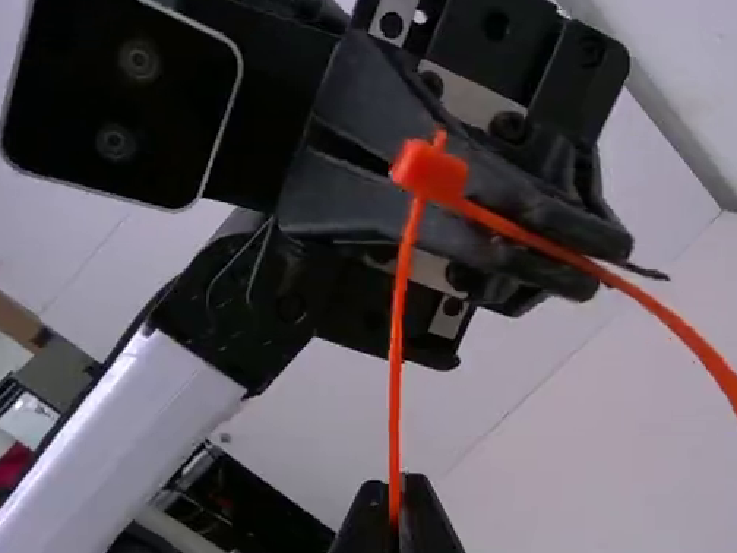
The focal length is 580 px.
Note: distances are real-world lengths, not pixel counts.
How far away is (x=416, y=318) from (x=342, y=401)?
71.3cm

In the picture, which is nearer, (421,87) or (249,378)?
(421,87)

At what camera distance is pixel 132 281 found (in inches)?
30.89

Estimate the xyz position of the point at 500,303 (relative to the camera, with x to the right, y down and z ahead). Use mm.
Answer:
(31, 6, 133)

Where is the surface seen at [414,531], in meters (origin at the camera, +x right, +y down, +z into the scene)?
(0.006, 0.032, 0.071)

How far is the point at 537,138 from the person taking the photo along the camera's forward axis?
0.420 feet

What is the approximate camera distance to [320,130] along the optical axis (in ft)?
0.42

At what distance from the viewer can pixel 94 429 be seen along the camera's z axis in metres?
0.26

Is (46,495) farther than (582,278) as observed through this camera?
Yes

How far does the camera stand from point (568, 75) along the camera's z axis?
0.450 feet

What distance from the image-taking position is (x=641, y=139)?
30.88 inches

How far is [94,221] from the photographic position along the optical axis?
76.0 cm

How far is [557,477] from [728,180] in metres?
0.48

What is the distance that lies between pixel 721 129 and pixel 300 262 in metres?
0.74

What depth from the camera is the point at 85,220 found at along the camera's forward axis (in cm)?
75.8

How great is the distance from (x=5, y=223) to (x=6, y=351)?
5.15 metres
